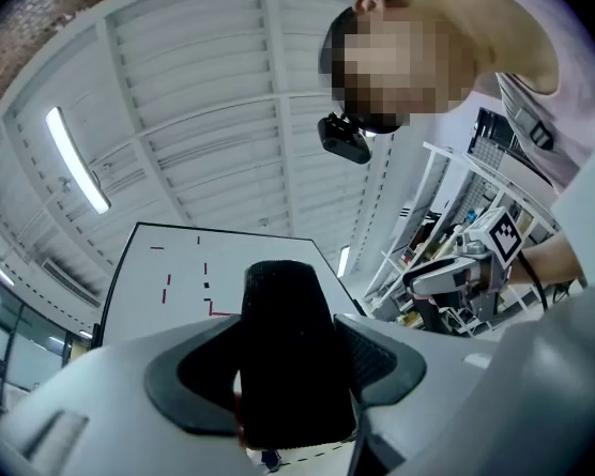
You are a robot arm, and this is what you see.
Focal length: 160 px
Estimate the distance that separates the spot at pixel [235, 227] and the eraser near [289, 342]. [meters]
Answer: They're about 2.49m apart.
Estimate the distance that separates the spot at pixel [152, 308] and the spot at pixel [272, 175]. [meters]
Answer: They're about 2.00m apart.
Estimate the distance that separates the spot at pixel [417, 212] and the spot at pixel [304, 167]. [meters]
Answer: They're about 1.91m apart.
